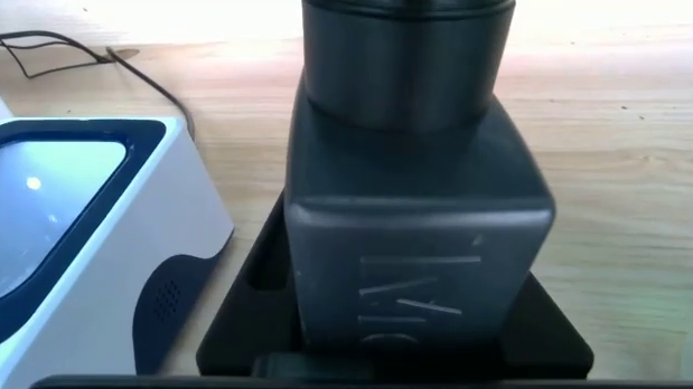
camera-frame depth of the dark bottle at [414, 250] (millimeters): 53
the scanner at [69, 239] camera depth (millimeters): 101
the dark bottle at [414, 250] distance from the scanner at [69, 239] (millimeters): 100
